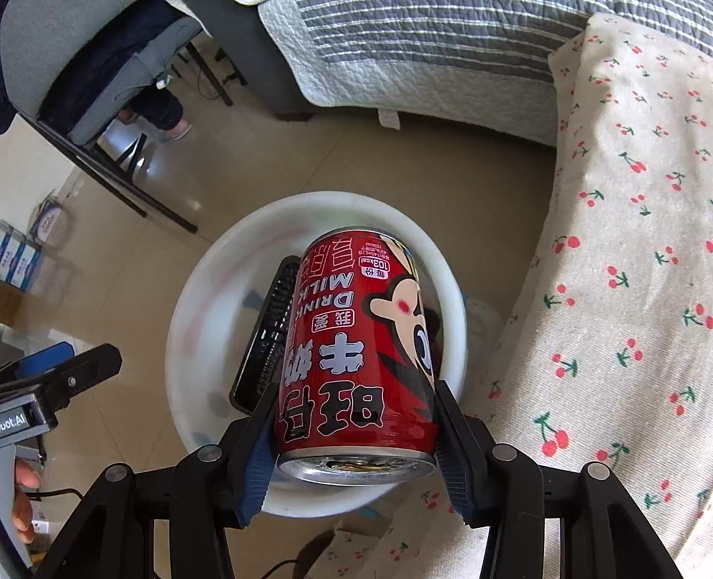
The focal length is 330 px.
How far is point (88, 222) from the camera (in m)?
1.248
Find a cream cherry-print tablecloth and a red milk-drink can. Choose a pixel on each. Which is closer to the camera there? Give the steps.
Cream cherry-print tablecloth: at (624, 266), depth ≈ 11.5 cm
Red milk-drink can: at (356, 346), depth ≈ 8.3 cm
Compare the depths: 8.3 < 11.5
Closer: red milk-drink can
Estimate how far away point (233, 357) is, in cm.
25.3
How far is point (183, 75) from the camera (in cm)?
152.4
